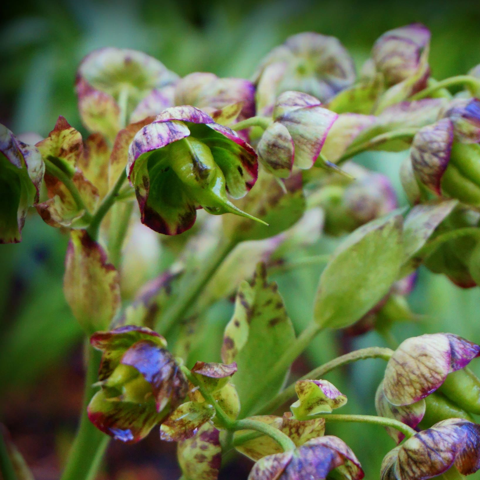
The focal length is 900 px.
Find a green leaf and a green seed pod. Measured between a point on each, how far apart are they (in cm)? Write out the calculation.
Green leaf: pixel (257, 336), depth ≈ 18.0 cm
Green seed pod: pixel (474, 393), depth ≈ 15.5 cm
Difference in the image plane ≈ 3.9 cm
Depth difference = 18.0 − 15.5 = 2.5 cm
Total distance = √(difference in the image plane² + depth difference²) = √(3.9² + 2.5²) = 4.6 cm
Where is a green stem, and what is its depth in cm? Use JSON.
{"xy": [325, 370], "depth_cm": 15.9}
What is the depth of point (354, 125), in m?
0.176
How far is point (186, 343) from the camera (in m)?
0.194
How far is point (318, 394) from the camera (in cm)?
14.6
